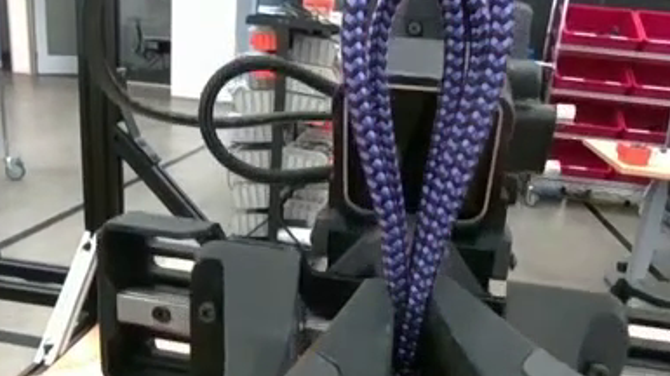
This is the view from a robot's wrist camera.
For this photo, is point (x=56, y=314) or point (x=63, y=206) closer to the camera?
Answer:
point (x=56, y=314)
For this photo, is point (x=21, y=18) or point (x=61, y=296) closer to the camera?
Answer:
point (x=61, y=296)
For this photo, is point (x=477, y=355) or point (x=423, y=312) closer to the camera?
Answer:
point (x=477, y=355)
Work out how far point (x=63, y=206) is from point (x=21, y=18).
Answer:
293.1 cm
